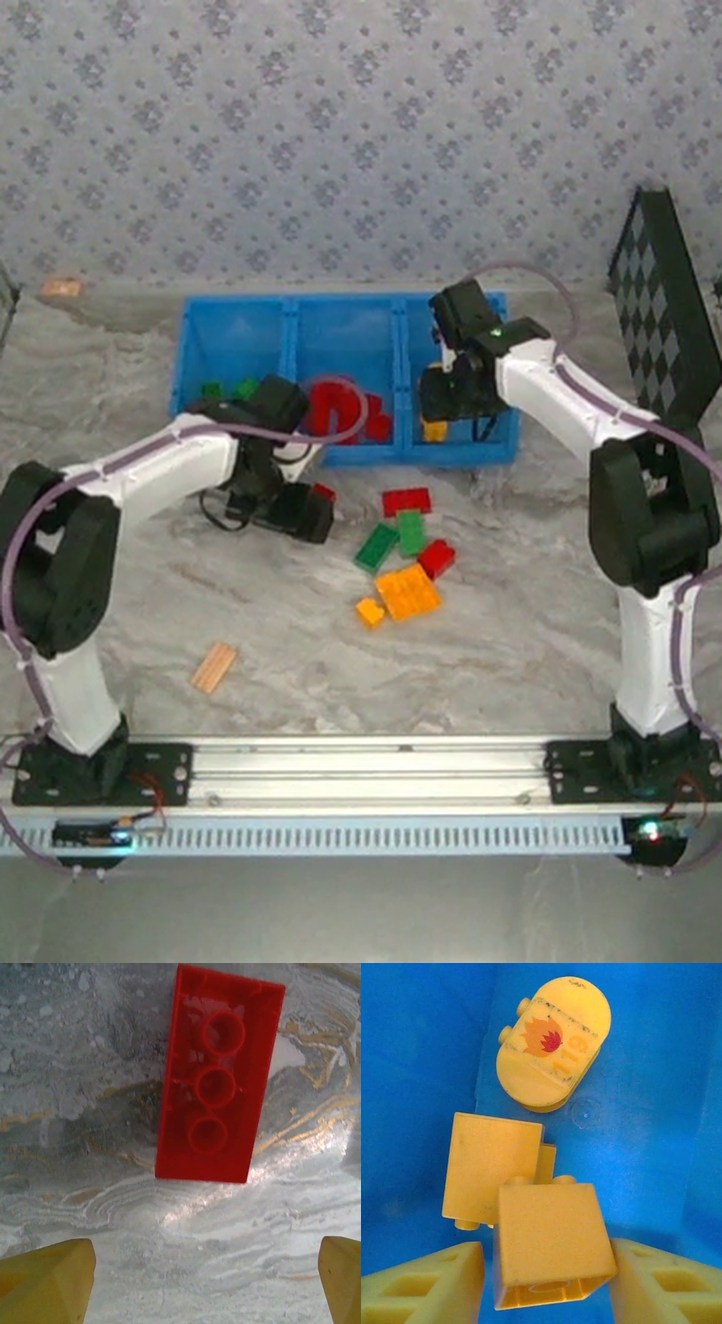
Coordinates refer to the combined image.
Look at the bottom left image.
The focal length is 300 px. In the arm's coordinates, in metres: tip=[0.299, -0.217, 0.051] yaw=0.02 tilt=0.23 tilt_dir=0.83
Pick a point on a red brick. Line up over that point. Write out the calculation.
Red brick: at (219, 1072)
Where the gripper would land: (191, 1202)
Error right in the picture ≈ 0.008 m
Error up in the picture ≈ 0.056 m
Picture right, in the arm's axes = (cos(yaw), sin(yaw)) = (cos(0.02), sin(0.02)) = (1.000, 0.020)
Picture up, in the arm's axes = (-sin(yaw), cos(yaw)) = (-0.020, 1.000)
Move = error right × picture right + error up × picture up = 0.008 × (1.000, 0.020) + 0.056 × (-0.020, 1.000) = (0.007, 0.056) m
Target = tip + move = (0.299, -0.217) + (0.007, 0.056) = (0.306, -0.161) m
Length of the move = √(0.007² + 0.056²) = 0.056 m
Lined up to begin with (within 0.02 m)? 0.056 ≥ 0.02, so no
